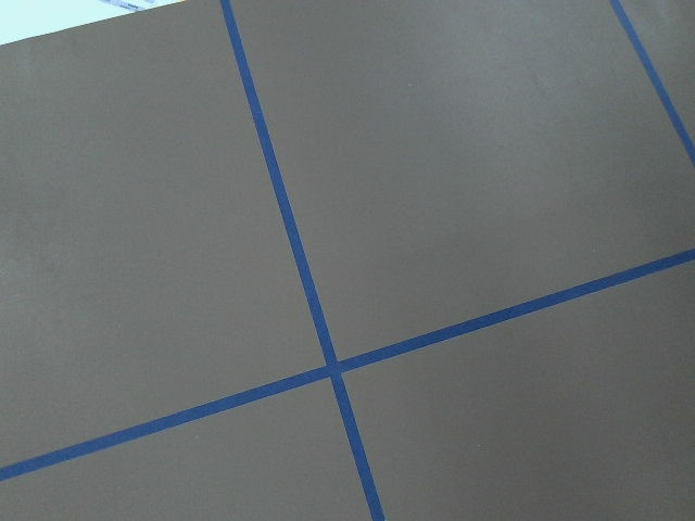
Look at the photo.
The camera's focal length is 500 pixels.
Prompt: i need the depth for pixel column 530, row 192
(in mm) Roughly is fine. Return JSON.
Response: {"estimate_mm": 482}

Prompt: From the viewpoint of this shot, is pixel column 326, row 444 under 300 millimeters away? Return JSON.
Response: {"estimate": false}

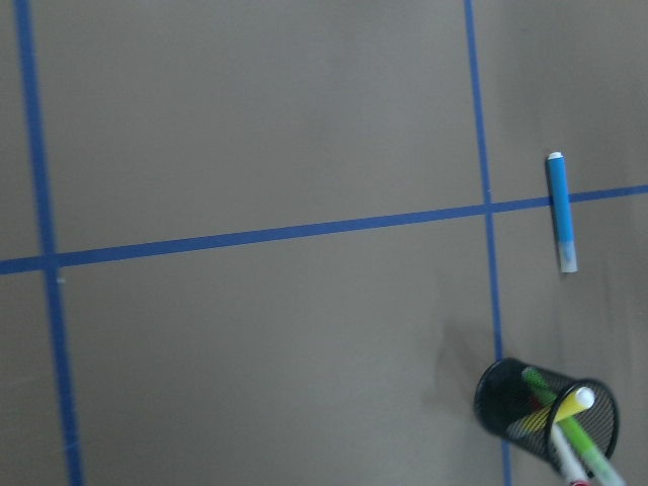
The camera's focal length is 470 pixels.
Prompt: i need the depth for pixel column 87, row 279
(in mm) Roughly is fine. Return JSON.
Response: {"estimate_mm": 346}

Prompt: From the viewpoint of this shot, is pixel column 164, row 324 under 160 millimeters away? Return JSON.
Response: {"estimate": false}

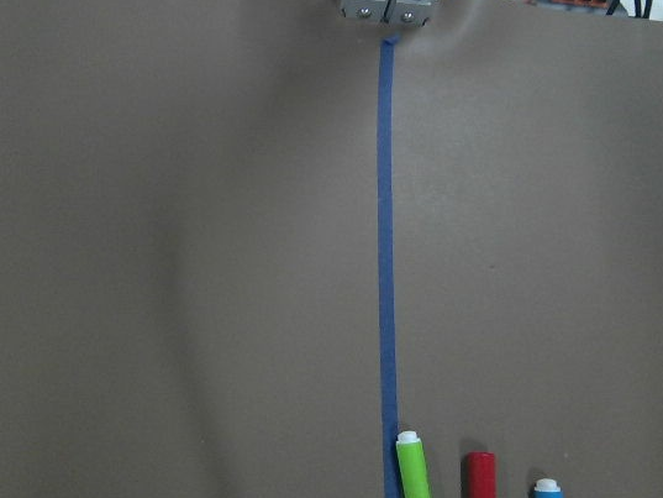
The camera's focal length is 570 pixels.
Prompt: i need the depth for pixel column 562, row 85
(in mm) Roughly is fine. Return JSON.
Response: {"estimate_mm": 440}

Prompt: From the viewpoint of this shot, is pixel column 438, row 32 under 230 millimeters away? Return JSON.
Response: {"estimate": false}

